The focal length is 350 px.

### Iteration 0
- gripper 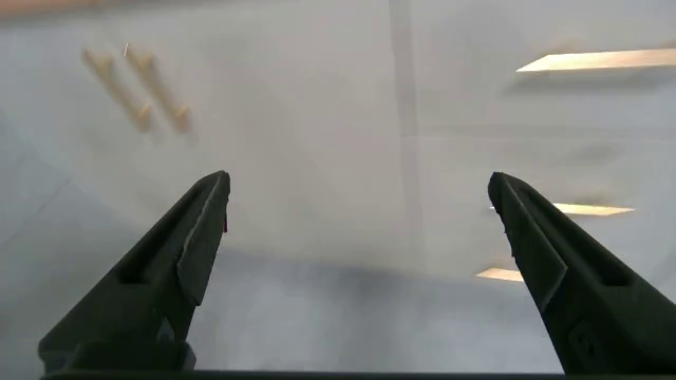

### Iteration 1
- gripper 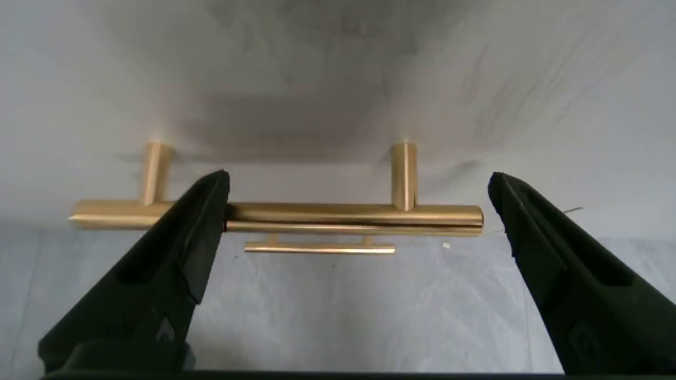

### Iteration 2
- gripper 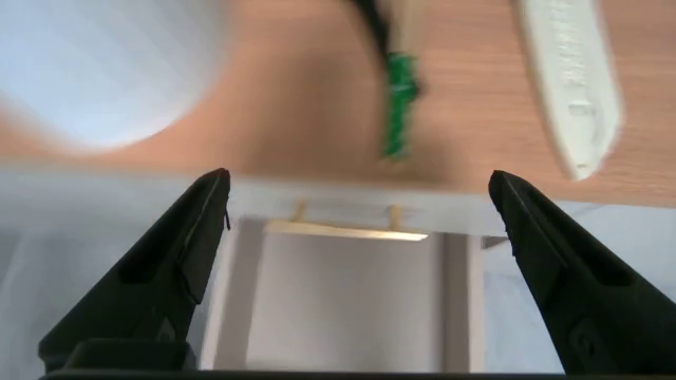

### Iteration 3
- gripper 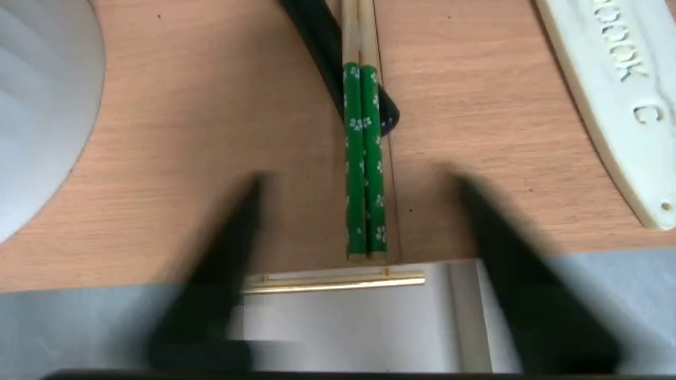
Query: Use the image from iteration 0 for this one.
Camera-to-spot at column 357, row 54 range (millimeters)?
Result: about 367 mm
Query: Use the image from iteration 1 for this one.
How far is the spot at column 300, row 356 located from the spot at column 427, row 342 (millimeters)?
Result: about 177 mm
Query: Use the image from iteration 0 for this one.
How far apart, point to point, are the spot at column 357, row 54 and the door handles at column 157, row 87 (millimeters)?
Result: about 287 mm
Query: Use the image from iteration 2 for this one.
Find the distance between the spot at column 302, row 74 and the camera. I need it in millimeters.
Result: about 245 mm
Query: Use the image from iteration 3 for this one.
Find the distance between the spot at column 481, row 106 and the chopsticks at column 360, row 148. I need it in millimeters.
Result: about 65 mm
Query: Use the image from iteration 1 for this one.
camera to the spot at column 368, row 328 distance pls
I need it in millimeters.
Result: about 486 mm
